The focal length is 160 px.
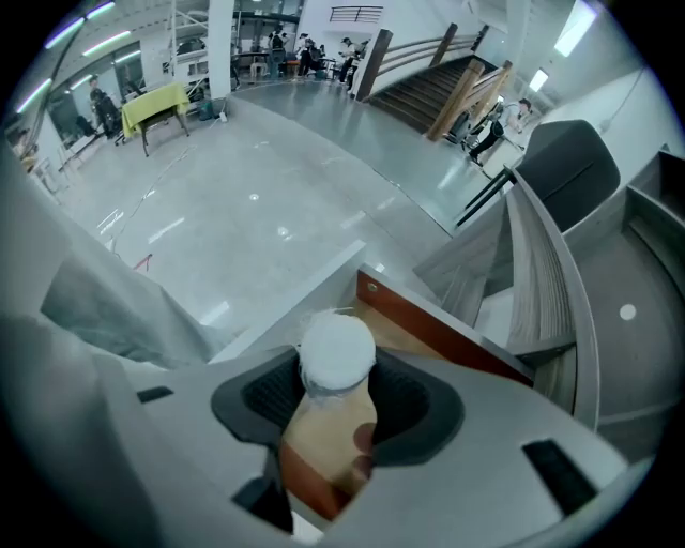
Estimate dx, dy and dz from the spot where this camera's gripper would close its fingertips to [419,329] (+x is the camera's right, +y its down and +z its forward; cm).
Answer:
(8.9, 0.9, 4.7)

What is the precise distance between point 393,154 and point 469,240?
2.919 feet

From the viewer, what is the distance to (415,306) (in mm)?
138

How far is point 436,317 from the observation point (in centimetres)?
12.6

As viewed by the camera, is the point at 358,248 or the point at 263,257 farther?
the point at 263,257

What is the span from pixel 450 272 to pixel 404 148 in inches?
47.26

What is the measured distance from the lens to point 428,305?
13.4 cm

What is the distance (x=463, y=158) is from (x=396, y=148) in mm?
1886

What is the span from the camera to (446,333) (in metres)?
0.126

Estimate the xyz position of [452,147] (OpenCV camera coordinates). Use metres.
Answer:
(1.947, -2.153, 2.070)

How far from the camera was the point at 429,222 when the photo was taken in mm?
768

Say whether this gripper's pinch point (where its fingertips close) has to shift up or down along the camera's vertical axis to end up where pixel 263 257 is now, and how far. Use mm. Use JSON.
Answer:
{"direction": "up", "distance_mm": 112}

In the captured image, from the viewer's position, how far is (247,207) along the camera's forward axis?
0.827m

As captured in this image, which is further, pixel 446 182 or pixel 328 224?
pixel 446 182

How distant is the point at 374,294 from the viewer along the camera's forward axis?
17.7cm

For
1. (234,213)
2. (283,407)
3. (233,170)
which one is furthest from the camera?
(233,170)

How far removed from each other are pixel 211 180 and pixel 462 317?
65.12 inches

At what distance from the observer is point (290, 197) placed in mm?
933

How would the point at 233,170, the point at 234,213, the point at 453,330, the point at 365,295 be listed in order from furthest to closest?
the point at 233,170, the point at 234,213, the point at 365,295, the point at 453,330

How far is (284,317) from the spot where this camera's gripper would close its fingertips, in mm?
41

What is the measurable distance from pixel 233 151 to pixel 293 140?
54.6 centimetres

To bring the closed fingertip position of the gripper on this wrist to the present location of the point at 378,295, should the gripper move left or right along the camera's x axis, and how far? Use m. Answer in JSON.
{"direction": "right", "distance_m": 0.048}

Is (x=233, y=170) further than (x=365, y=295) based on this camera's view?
Yes

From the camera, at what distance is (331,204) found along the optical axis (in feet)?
3.215

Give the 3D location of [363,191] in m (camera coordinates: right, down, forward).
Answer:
(0.140, -0.497, 0.950)

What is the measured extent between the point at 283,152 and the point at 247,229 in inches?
34.28

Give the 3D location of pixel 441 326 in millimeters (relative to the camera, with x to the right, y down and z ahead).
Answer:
(91, 52, 127)
